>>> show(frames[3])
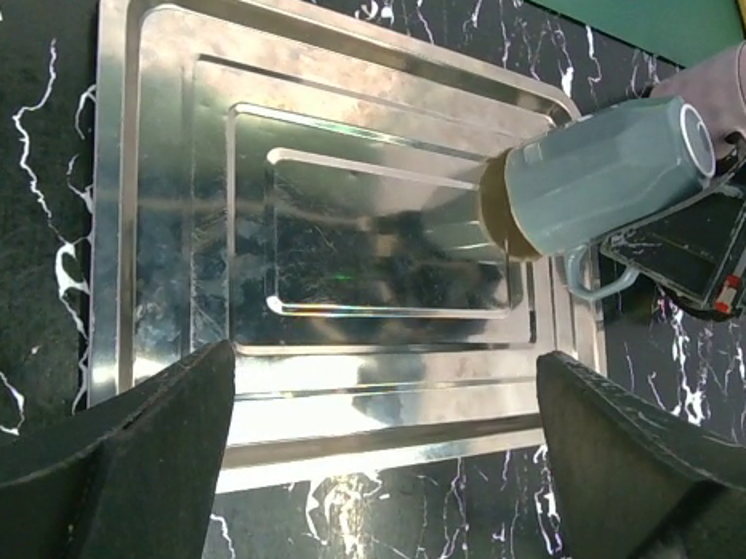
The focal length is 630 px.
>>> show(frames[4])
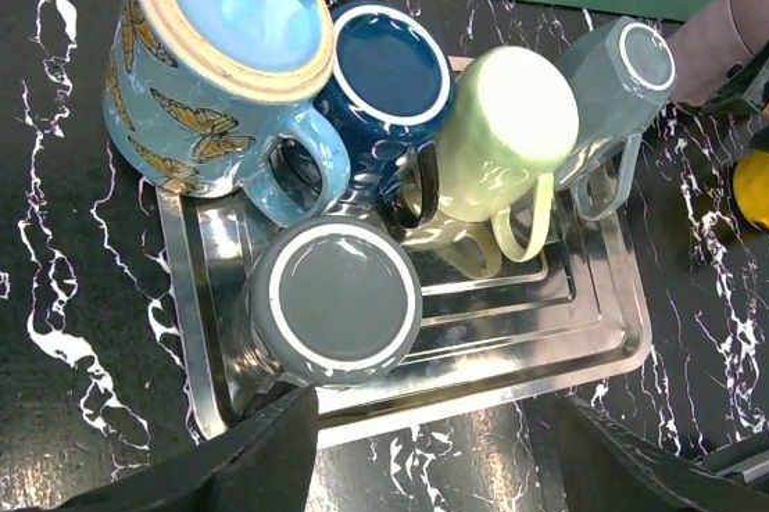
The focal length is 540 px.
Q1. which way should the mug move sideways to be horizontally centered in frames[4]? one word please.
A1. Right

